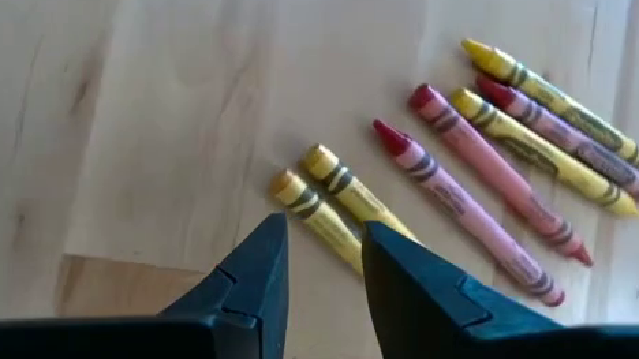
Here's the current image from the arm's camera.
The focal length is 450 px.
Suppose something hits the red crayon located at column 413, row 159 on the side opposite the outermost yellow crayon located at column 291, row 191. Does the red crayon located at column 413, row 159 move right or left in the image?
left
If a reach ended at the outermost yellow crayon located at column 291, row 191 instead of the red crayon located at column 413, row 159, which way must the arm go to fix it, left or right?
right
